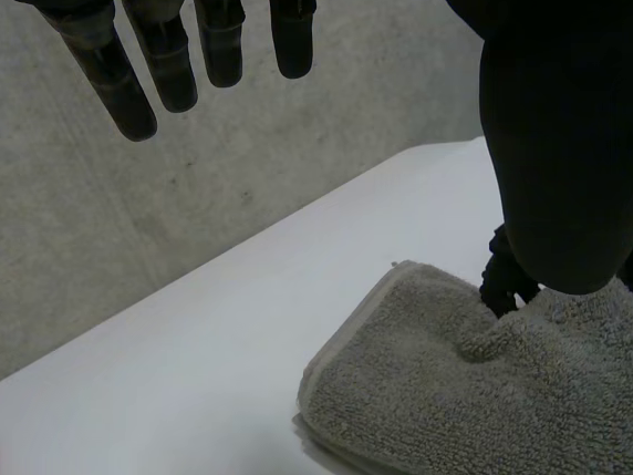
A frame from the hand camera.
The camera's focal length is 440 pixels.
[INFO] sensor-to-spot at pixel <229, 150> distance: 77.1 cm.
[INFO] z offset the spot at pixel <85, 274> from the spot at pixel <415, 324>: 33.7 cm.
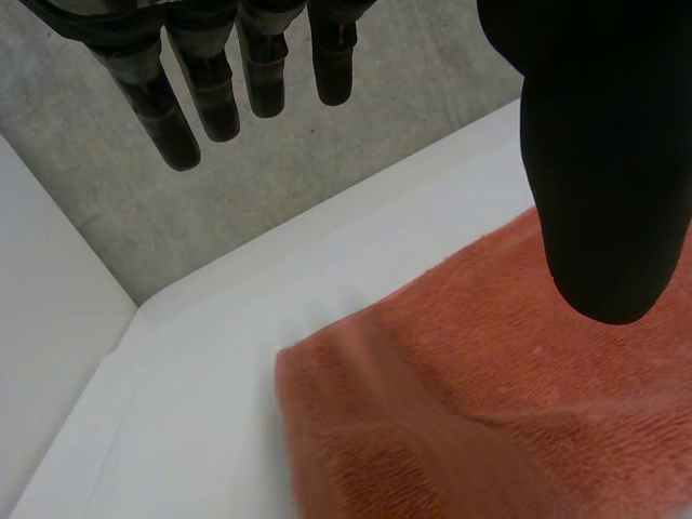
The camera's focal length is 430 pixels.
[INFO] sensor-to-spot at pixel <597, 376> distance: 17.6 cm.
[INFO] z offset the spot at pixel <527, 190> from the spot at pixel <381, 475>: 17.5 cm.
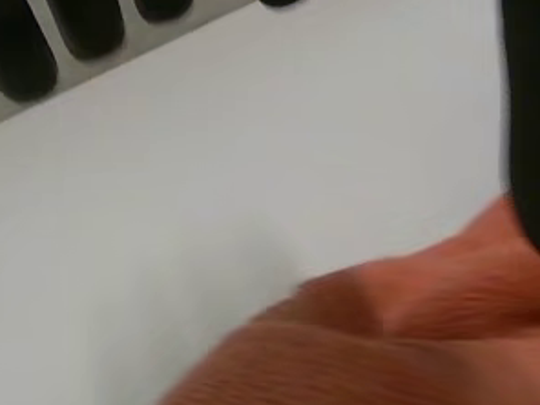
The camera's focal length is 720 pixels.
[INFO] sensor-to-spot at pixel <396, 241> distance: 30.6 cm.
